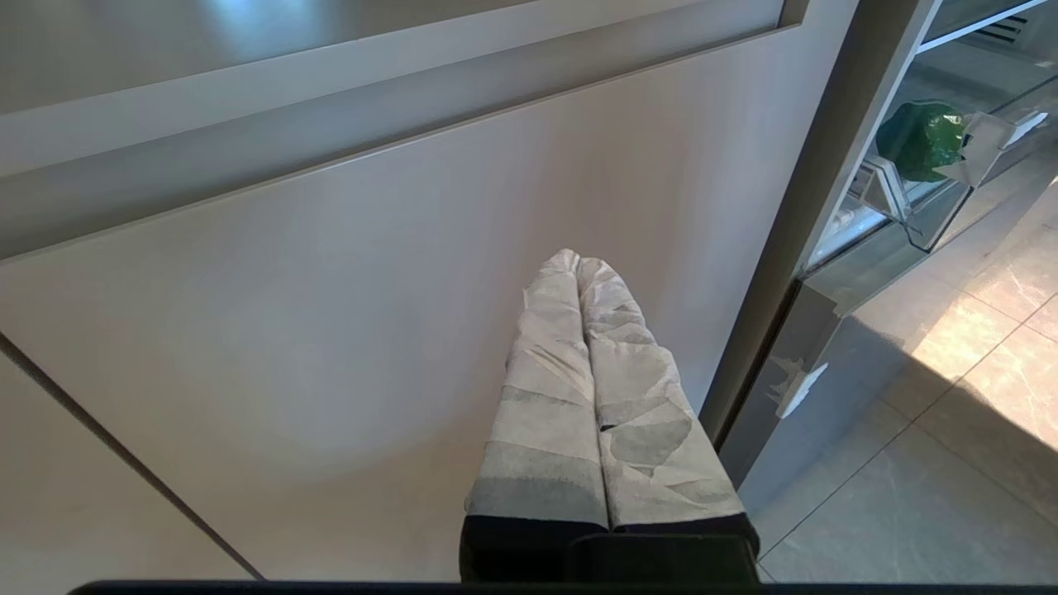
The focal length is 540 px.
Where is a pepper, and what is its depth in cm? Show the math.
Position in the image: (917, 140)
Edge pixels: (919, 101), (919, 182)
Size in pixels = 182 - 101 = 81 px
Real size ≈ 9.0 cm
Distance = focal length × real size / size in pixels = 540 × 9.0 / 81 = 60.0 cm
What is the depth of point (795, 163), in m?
0.496
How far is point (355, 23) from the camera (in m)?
0.199
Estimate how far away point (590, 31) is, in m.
0.271
